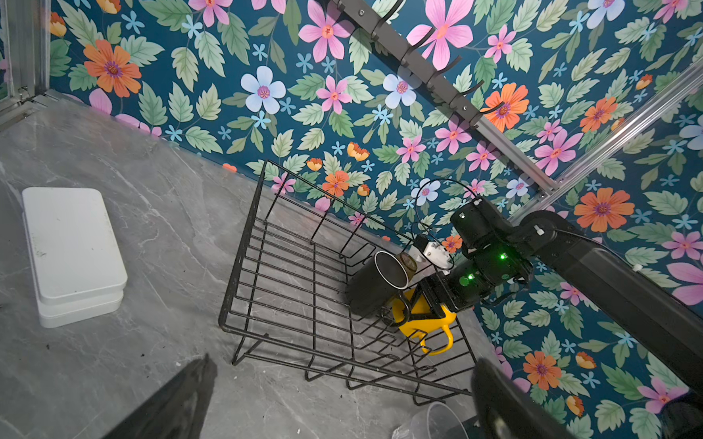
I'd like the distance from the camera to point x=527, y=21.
55.9 cm

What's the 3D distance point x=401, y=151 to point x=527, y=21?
34.1 cm

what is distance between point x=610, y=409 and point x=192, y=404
90.6 cm

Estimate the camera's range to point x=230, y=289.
28.2 cm

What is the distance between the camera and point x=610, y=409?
62.1 cm

